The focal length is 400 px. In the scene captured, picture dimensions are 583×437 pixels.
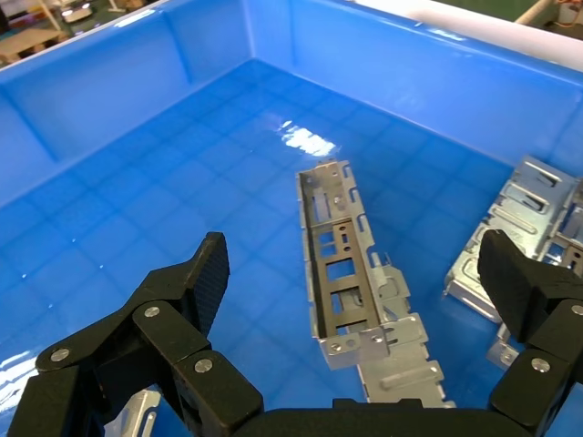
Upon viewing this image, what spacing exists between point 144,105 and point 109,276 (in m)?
0.150

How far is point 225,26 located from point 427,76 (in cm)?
17.9

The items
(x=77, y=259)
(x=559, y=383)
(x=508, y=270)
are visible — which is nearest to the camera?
(x=559, y=383)

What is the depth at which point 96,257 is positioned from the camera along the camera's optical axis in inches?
9.90

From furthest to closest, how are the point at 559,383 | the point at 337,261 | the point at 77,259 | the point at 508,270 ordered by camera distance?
1. the point at 77,259
2. the point at 337,261
3. the point at 508,270
4. the point at 559,383

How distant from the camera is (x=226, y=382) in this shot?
0.082 meters

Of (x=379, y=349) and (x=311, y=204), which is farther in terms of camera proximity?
(x=311, y=204)

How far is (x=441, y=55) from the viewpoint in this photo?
0.251 m

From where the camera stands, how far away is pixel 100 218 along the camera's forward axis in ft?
0.889

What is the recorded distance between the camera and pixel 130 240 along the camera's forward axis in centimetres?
25.7

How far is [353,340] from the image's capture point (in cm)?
15.0

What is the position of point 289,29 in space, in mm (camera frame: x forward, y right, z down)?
(327, -1, -155)

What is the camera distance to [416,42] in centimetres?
25.8

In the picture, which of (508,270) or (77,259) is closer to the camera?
(508,270)

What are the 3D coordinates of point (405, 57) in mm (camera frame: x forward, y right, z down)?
(270, 80, -112)

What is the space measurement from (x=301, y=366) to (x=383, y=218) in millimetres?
102

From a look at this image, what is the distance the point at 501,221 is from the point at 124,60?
0.917ft

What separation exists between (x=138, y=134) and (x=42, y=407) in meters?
0.271

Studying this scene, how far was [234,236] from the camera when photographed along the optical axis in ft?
0.819

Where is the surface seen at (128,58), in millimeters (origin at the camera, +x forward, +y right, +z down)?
(301, -117, -116)

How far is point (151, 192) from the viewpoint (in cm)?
28.1

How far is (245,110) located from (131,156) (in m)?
0.093

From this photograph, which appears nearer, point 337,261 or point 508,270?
point 508,270
